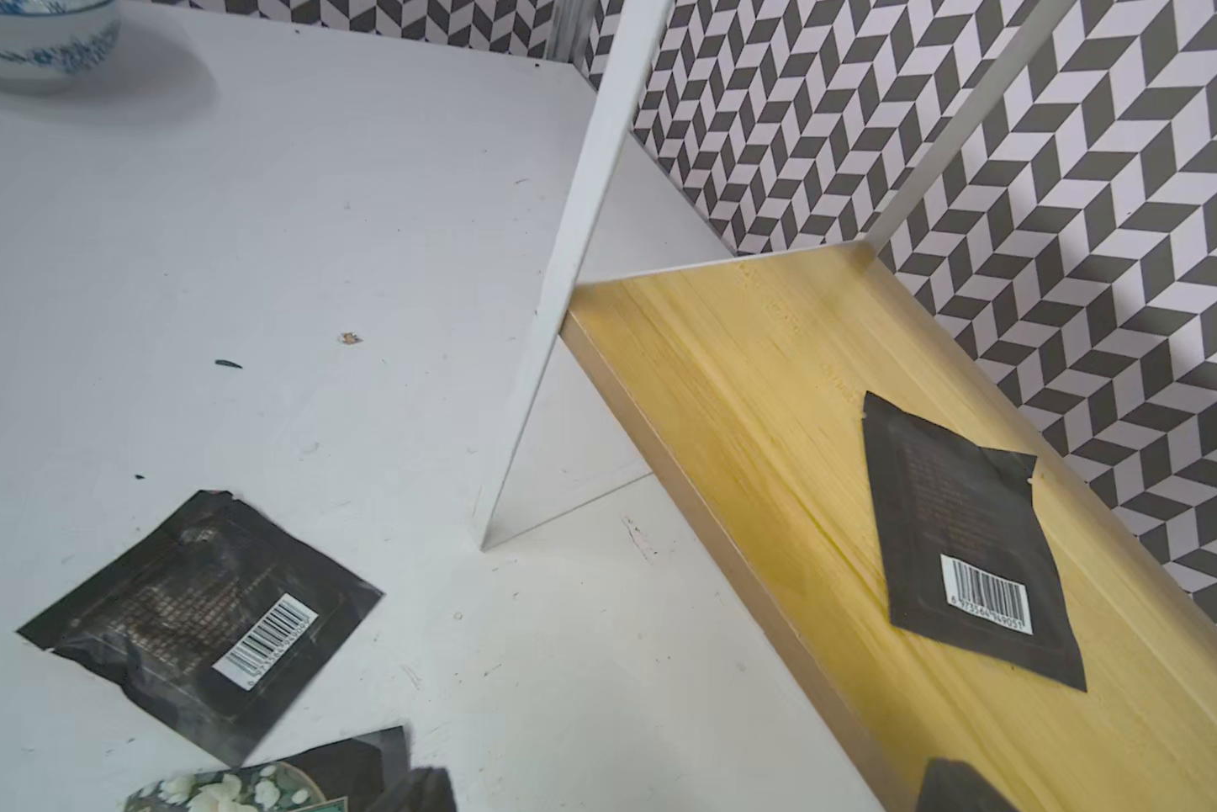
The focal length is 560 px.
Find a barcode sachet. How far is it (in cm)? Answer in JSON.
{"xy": [273, 635], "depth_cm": 24.2}
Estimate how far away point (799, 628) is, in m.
0.15
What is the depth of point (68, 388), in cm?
26.4
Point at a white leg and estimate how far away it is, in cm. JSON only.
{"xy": [643, 25], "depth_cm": 12.4}
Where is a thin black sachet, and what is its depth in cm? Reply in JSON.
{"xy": [217, 614], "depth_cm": 23.7}
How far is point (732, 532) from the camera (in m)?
0.16
